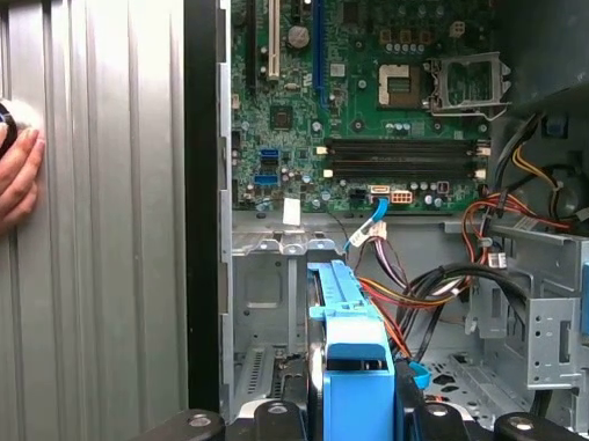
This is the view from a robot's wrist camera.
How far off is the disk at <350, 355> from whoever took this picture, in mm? The disk at <350, 355> sits about 137 mm away.
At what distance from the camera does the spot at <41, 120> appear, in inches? Its depth is about 17.4 in.
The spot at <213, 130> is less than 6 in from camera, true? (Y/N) N
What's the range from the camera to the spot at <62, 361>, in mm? 462 mm, roughly.
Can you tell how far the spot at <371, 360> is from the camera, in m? It's 0.140 m away.
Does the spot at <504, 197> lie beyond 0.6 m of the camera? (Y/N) N
